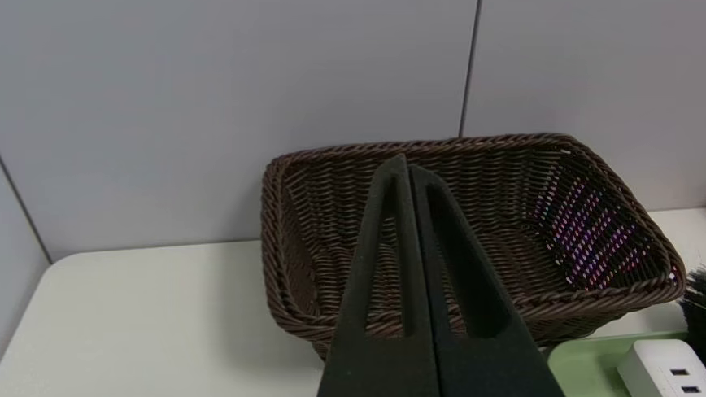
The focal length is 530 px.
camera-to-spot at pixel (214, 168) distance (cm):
48.3
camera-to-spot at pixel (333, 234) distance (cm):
50.9
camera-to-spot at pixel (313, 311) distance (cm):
43.8
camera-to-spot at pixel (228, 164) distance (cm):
48.2
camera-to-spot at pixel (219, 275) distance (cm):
50.3
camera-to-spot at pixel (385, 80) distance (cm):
44.6
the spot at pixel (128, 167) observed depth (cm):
47.3
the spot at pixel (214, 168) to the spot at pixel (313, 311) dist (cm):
15.9
